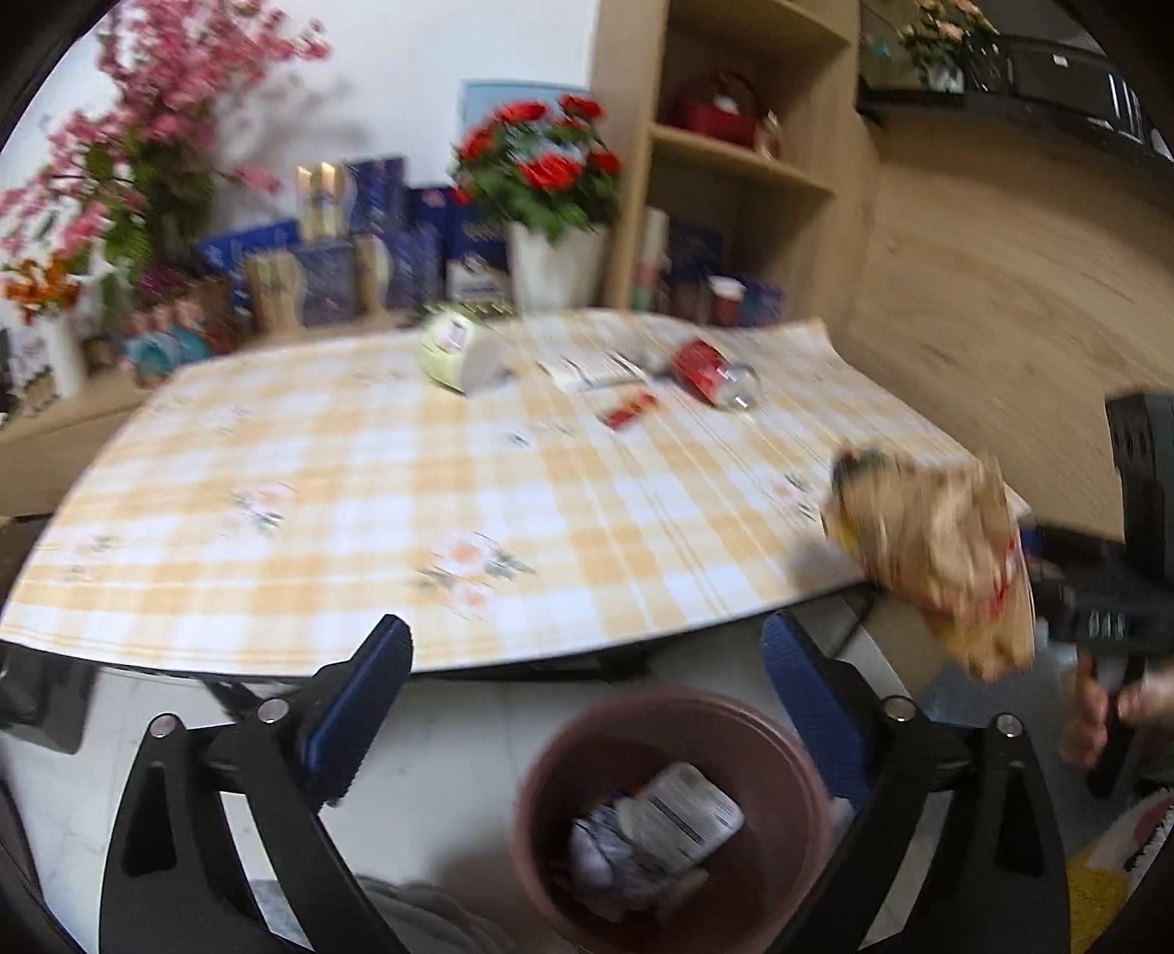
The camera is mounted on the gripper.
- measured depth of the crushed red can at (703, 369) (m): 0.470
